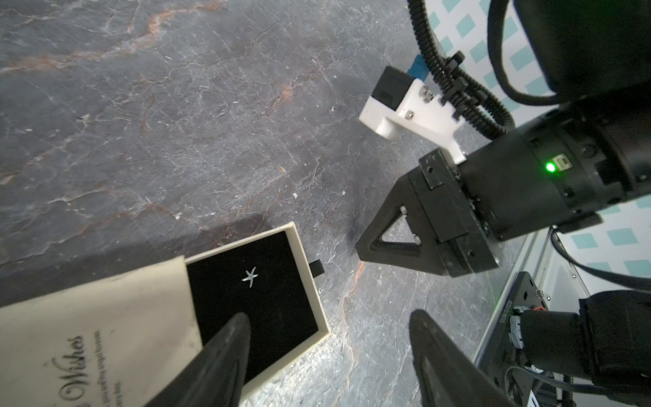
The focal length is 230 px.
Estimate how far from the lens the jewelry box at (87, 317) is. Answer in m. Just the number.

0.095

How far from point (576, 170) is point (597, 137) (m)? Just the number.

0.016

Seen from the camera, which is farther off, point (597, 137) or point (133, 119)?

point (133, 119)

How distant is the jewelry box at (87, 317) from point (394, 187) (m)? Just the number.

0.180

